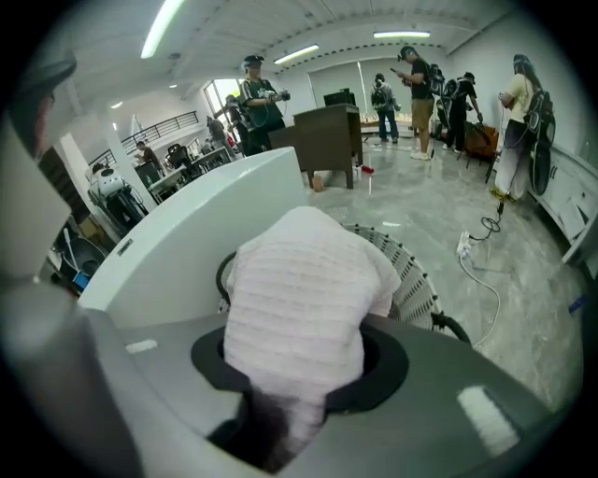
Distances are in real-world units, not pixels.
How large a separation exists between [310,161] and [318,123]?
13.94 inches

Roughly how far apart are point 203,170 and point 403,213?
3.52 metres

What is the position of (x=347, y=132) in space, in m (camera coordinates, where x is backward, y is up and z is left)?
(-0.920, 0.807, -0.346)

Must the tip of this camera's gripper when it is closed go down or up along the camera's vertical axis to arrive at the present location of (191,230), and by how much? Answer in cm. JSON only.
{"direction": "up", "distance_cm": 6.4}

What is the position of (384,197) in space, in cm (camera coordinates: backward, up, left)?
(-103.4, 31.5, -66.8)

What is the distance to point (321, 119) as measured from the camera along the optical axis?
925mm

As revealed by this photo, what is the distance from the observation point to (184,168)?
1962 mm

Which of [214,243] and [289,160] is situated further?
[289,160]

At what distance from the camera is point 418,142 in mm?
2282

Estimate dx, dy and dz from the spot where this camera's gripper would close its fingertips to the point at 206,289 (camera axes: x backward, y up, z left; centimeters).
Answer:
(-14.8, -6.1, 19.5)

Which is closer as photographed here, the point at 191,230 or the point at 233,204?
the point at 191,230

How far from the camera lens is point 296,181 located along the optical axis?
0.51 meters

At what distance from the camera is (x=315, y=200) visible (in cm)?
124.2

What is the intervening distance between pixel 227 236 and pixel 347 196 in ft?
3.58

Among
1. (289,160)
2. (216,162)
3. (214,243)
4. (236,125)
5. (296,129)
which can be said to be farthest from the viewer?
(216,162)

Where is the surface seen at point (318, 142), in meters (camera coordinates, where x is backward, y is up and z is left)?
(-1.081, 0.809, -0.135)

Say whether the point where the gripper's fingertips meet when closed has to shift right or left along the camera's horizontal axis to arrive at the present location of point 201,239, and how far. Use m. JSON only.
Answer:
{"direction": "left", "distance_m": 0.190}

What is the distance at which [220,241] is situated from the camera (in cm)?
27.9

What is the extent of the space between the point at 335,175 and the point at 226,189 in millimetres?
1513

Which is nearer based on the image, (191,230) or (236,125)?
(191,230)

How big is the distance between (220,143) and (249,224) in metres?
4.90

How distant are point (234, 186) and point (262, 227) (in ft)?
0.44

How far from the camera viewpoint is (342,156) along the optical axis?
3.501ft

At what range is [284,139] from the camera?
1.20m

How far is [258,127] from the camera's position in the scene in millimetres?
1481

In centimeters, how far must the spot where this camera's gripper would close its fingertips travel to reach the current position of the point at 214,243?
24.1

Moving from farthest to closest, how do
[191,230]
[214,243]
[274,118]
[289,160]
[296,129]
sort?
[274,118]
[296,129]
[289,160]
[214,243]
[191,230]
